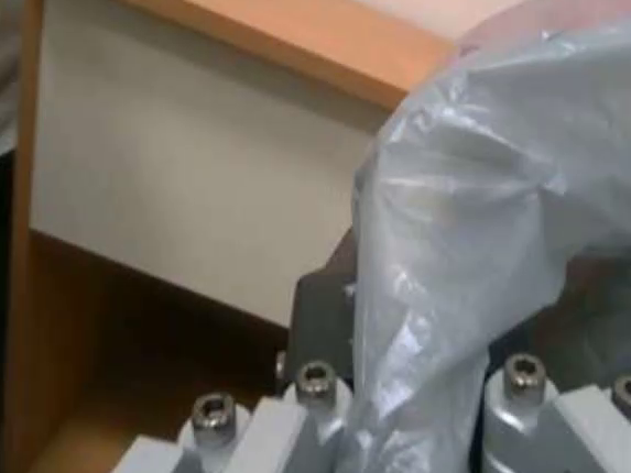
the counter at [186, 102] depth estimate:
0.383 m
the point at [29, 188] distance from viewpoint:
0.416 m
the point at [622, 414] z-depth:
0.089 m
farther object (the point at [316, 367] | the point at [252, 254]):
The point at [252, 254]
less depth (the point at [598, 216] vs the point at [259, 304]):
The point at [598, 216]
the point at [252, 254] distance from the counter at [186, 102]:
0.096 m
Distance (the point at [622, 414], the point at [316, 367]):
0.055 m
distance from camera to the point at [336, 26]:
0.458 m
